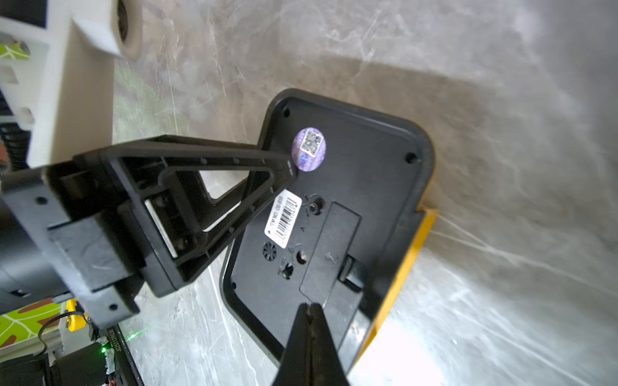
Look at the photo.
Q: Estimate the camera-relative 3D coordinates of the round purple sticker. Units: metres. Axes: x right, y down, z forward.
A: (0.001, -0.025, 0.119)
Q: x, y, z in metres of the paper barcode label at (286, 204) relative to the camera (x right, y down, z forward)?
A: (-0.012, 0.007, 0.127)
